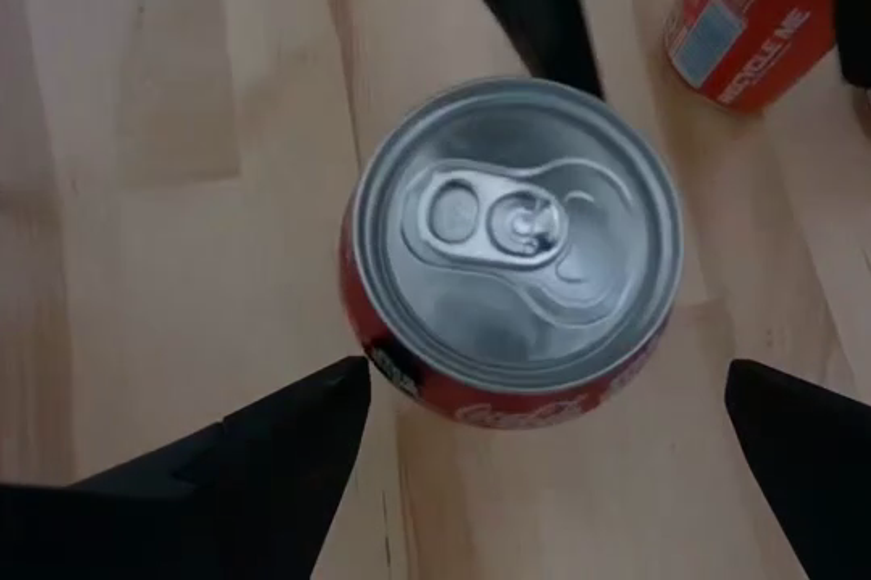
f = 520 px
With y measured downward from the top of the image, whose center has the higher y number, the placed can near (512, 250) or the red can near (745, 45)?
the placed can
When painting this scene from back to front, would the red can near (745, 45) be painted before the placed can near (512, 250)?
yes
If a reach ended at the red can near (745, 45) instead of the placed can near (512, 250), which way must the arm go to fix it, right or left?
left
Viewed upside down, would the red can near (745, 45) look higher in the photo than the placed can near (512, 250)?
no
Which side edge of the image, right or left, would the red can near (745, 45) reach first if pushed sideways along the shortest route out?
right
